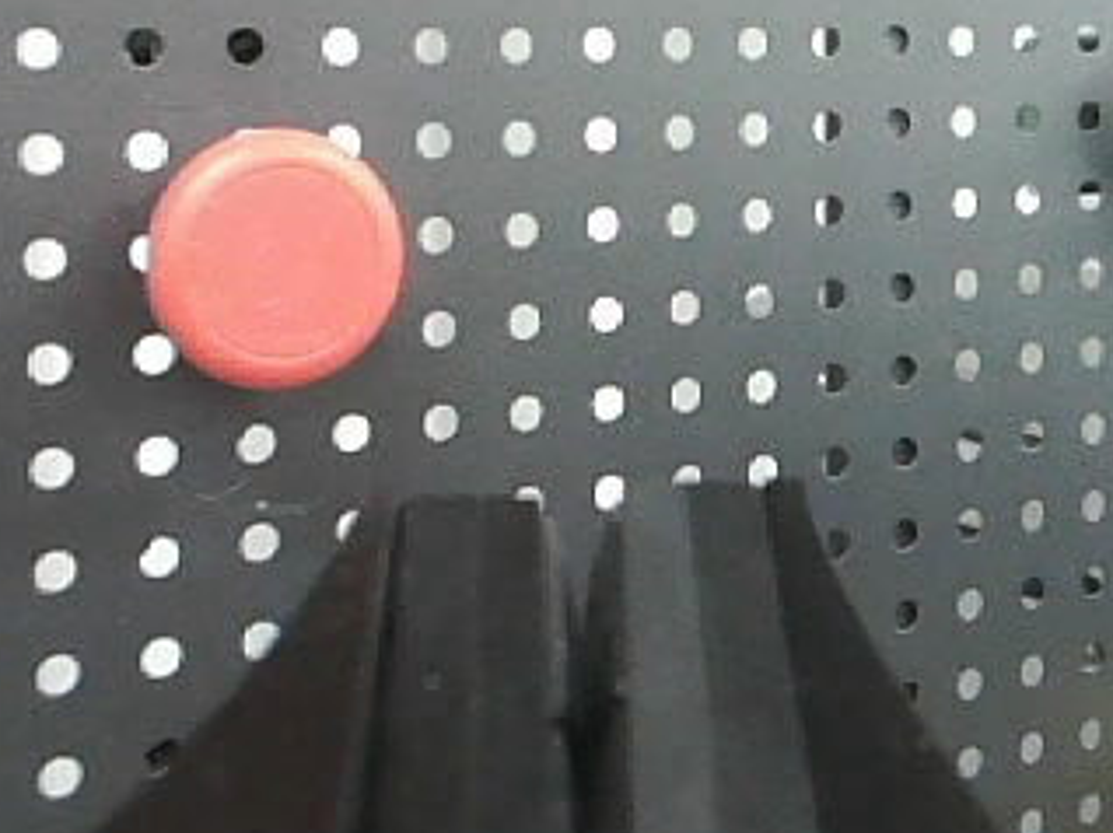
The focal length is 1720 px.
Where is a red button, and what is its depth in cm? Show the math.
Pixel: (278, 239)
Opposite edges: (276, 131), (276, 386)
Size in the image = 386 - 131 = 255 px
Real size ≈ 4.0 cm
Depth = focal length · real size / size in the image = 1720 · 4.0 / 255 = 27.0 cm
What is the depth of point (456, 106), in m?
0.294
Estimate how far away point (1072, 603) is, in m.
0.362
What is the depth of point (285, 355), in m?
0.266
